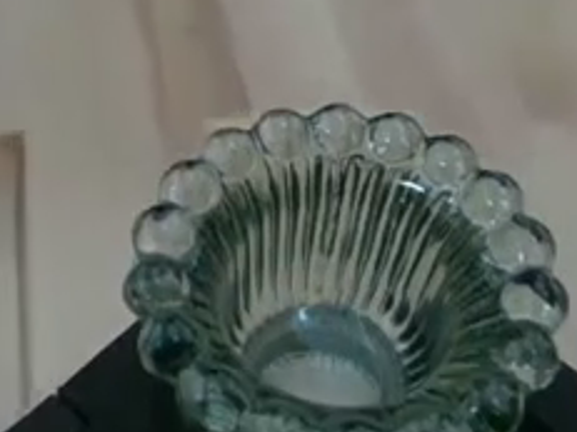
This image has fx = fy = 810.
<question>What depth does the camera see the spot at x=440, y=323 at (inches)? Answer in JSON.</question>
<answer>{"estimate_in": 3.4}</answer>
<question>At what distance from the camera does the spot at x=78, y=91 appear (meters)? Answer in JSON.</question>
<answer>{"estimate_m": 0.201}</answer>
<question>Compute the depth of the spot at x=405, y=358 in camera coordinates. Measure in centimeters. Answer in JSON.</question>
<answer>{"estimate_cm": 9.5}</answer>
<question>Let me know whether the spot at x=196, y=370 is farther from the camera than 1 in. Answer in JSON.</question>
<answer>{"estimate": true}</answer>
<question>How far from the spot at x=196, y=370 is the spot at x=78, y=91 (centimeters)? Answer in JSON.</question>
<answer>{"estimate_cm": 14.7}</answer>
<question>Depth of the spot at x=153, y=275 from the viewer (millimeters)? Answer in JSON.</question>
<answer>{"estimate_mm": 70}</answer>
